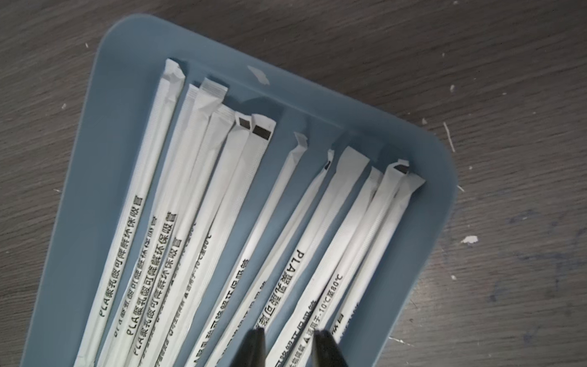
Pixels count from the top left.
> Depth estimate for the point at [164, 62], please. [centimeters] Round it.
17 centimeters from the camera.
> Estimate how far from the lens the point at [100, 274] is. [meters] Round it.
The point at [100, 274] sits about 0.19 meters away.
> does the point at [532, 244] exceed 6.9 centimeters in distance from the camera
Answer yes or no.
Yes.
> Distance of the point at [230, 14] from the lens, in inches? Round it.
Roughly 7 inches.
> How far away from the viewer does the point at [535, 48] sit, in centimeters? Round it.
Looks like 14 centimeters.
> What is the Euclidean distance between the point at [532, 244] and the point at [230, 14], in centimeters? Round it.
Roughly 21 centimeters in a straight line.
